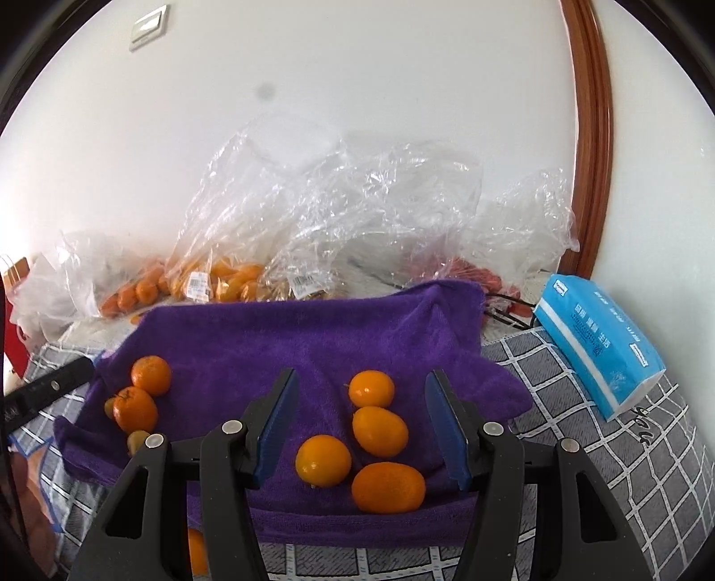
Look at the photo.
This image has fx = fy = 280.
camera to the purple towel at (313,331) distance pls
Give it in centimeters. 26.9cm
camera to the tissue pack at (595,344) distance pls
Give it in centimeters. 17.9cm
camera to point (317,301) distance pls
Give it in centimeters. 27.1cm
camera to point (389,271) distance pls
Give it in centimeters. 30.1cm
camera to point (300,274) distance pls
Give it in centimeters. 30.2cm
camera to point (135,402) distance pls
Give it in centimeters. 15.0cm
